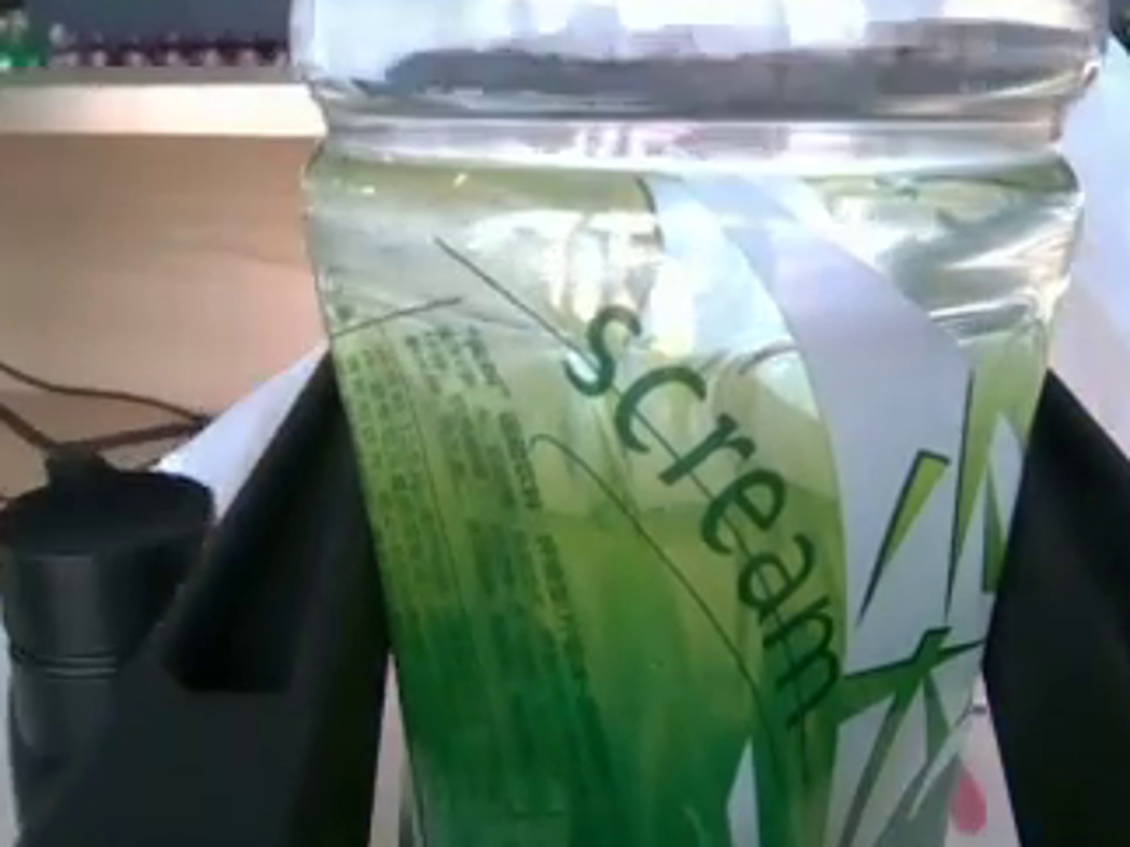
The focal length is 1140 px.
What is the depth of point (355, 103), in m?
0.09
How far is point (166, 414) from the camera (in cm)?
58.3
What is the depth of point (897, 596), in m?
0.09
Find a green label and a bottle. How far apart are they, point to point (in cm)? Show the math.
Green label: pixel (690, 442), depth ≈ 8.0 cm
Bottle: pixel (722, 197), depth ≈ 7.7 cm
Gap in the image plane ≈ 1.7 cm
Depth gap = 8.0 − 7.7 = 0.3 cm
Distance = √(gap in the image plane² + depth gap²) = √(1.7² + 0.3²) = 1.7 cm
